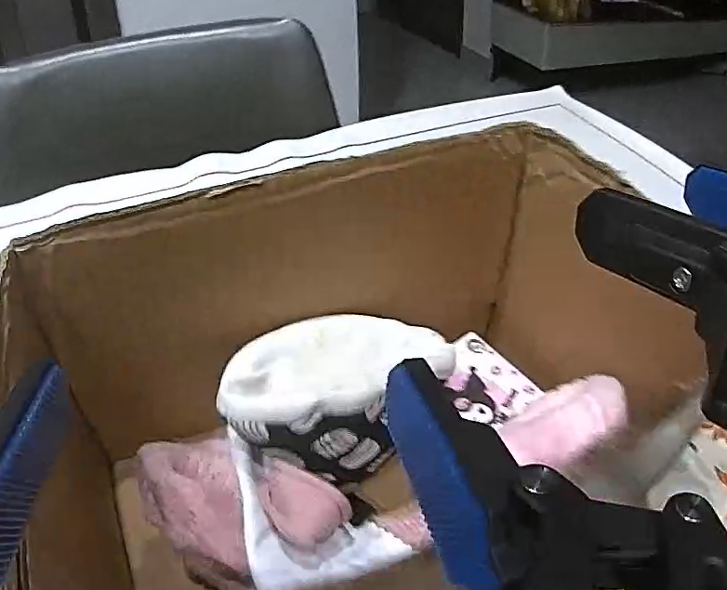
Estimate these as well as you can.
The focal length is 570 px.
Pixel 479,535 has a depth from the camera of 3.0 in.
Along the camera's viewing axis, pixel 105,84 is 18.9 in out.
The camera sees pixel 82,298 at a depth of 7.7 in.
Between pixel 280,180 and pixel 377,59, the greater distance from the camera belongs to pixel 377,59.
